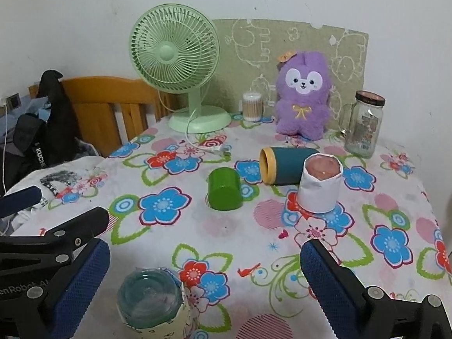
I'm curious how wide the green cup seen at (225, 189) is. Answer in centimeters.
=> 5.0 cm
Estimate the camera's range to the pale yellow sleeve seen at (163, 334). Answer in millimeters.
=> 171 mm
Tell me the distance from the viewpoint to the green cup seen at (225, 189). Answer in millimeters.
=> 346 mm
